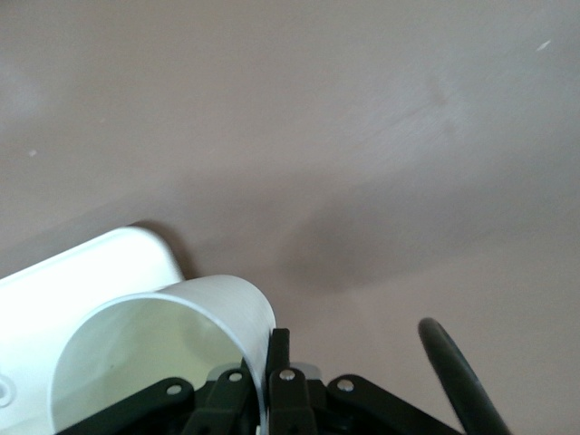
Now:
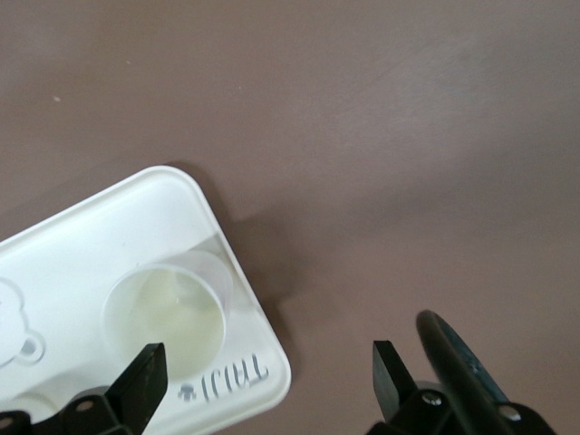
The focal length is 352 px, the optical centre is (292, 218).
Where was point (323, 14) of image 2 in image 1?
[301, 79]
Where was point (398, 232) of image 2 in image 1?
[370, 306]
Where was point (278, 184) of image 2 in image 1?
[248, 250]
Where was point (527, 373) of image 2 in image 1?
out of view
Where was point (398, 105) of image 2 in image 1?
[375, 176]
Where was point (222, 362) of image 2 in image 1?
hidden
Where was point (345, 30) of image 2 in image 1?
[323, 96]
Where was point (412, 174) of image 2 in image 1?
[388, 248]
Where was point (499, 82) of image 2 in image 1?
[486, 157]
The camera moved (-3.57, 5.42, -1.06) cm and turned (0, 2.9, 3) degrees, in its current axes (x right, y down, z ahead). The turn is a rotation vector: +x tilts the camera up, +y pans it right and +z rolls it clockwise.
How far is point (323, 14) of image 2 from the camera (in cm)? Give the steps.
Same point in image 1: (301, 79)
Lens distortion: small
Corrected for the turn = (301, 79) rotated by (0, -2.9, -3) degrees = (276, 79)
Disparity in y = 79 - 14 = 65 px
Pixels from centre = 79 - 218 = -139 px
Depth = (focal length * move down - pixels from centre * move ahead) / disparity = (352 * 5.42 - (-139) * (-1.06)) / 65 = (1907.84 - 147.34) / 65 = 1760.5 / 65 = 27.1 cm
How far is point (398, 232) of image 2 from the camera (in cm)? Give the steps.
Same point in image 1: (370, 306)
Lens distortion: small
Corrected for the turn = (370, 306) rotated by (0, -2.9, -3) degrees = (356, 301)
Disparity in y = 301 - 232 = 69 px
Pixels from centre = 301 - 218 = 83 px
Depth = (focal length * move down - pixels from centre * move ahead) / disparity = (352 * 5.42 - 83 * (-1.06)) / 69 = (1907.84 - (-87.98)) / 69 = 1995.82 / 69 = 28.9 cm
